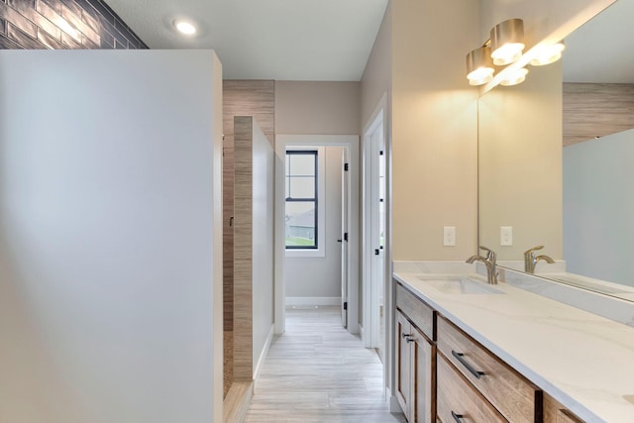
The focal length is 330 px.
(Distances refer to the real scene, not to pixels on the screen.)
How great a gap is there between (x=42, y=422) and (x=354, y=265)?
2.53m

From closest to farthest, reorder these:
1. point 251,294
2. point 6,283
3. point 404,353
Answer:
point 6,283 < point 404,353 < point 251,294

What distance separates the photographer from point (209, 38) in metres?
2.63

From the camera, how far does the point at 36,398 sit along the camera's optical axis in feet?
4.51

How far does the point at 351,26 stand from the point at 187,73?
1549 millimetres

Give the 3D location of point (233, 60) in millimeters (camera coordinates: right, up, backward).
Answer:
(-767, 1380, -2980)

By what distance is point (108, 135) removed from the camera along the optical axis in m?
1.36

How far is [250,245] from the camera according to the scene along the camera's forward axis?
2.26 meters

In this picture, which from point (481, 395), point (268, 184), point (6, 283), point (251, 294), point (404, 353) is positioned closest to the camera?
point (481, 395)

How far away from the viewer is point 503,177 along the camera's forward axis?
185 cm

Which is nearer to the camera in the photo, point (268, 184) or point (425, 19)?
point (425, 19)

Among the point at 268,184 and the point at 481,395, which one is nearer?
the point at 481,395

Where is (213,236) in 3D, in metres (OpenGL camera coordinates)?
(-0.44, -0.10, -1.37)

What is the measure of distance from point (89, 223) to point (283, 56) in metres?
2.18

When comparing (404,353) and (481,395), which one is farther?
(404,353)

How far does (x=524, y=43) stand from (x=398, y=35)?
2.29 feet

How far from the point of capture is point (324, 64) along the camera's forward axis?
3.02m

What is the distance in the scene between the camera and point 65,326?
1369mm

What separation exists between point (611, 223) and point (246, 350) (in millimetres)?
2134

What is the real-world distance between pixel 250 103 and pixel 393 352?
8.71 feet

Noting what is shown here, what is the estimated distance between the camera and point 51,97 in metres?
1.35

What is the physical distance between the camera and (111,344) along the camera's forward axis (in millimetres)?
1379

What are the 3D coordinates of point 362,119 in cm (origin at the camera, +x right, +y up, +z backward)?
(45, 92, -324)
